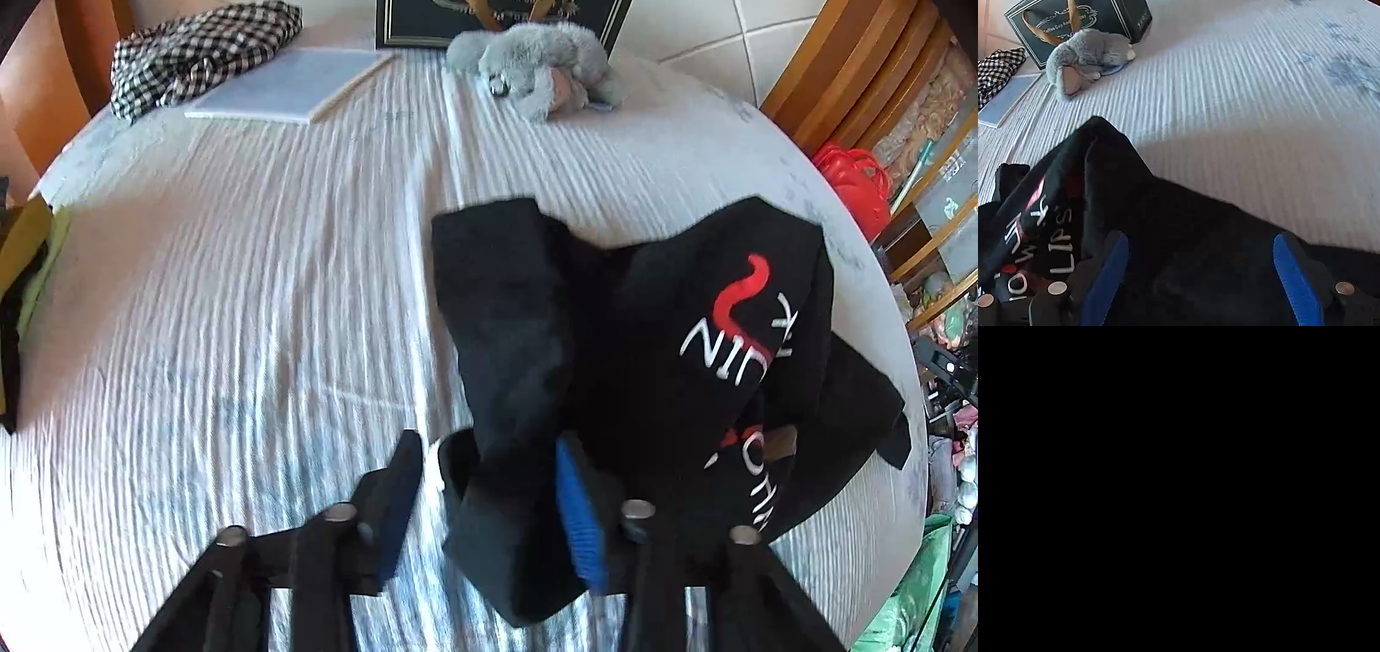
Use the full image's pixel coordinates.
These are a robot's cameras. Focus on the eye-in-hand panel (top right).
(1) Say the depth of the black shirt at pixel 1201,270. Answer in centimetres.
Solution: 19.4 cm
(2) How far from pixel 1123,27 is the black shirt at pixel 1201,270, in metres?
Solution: 0.424 m
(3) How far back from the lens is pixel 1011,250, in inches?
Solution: 8.5 in
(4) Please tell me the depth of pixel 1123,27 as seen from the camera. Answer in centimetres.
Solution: 43.3 cm
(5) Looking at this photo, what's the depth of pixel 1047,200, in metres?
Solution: 0.222 m
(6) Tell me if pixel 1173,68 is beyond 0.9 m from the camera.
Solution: Nope
